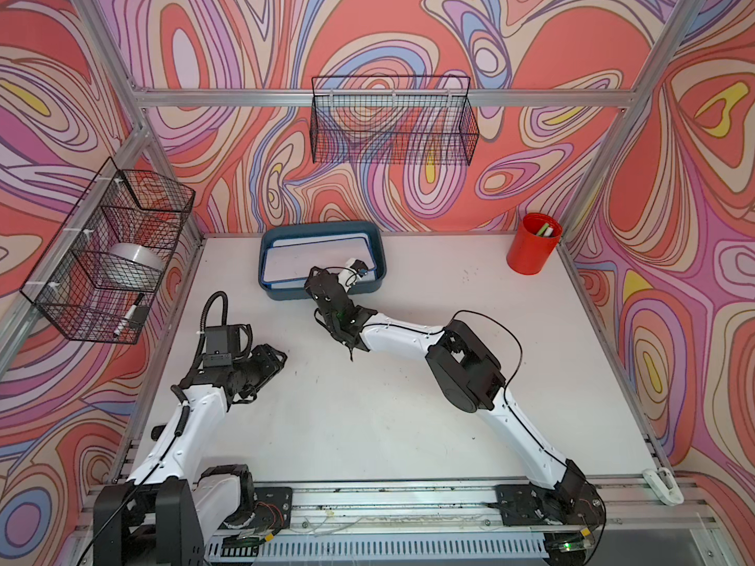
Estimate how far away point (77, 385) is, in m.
0.752
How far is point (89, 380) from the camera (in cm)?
78.6
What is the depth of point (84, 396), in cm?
77.0
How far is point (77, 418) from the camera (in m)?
0.749
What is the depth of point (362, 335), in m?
0.745
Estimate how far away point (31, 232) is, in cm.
64.7
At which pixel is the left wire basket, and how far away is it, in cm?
(102, 268), 71.6 cm
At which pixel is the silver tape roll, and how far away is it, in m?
(144, 264), 0.710 m
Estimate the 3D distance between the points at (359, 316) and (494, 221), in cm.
66.8
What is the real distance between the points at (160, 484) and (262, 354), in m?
0.365
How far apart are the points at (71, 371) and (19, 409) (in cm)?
11.9
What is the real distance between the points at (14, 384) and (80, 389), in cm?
13.5
